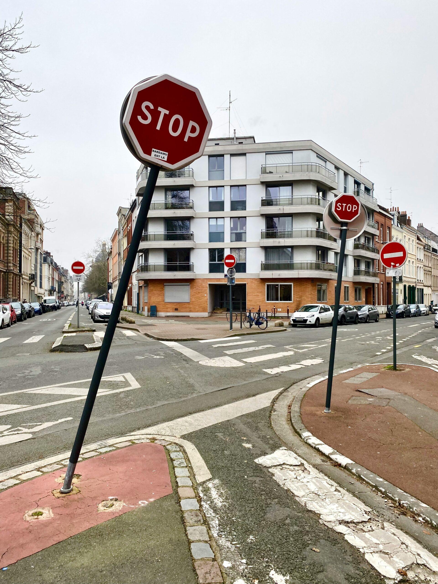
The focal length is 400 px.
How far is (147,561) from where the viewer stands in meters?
2.34

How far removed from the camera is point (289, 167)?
36594 millimetres

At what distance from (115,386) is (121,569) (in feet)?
16.9

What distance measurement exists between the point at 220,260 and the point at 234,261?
1718 centimetres

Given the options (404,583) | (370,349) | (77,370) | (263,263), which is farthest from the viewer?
(263,263)

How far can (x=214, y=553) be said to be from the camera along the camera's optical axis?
2.43m

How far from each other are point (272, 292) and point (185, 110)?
3475 cm

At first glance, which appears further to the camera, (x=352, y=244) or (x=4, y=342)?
(x=352, y=244)

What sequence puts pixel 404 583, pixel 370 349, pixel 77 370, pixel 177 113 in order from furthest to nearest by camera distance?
pixel 370 349 → pixel 77 370 → pixel 177 113 → pixel 404 583

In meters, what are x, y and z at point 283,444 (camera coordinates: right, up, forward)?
(0.73, -1.72, 4.53)

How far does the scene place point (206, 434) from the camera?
473 centimetres

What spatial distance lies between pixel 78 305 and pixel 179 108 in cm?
1593

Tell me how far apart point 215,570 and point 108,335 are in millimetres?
1608

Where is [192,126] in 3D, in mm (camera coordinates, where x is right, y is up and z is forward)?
(-191, 1178, 2865)

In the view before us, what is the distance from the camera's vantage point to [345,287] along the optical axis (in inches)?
1737

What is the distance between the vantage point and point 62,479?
331 cm

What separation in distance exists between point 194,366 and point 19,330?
48.3ft

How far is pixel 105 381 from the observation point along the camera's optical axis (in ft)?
25.1

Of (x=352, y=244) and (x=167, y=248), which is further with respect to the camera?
(x=352, y=244)

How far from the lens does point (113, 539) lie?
2.52 metres

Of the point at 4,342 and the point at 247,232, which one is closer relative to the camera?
the point at 4,342

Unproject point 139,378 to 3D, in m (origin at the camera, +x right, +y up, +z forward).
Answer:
(-1.59, -1.72, 8.01)

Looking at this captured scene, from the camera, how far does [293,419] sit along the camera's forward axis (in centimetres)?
545
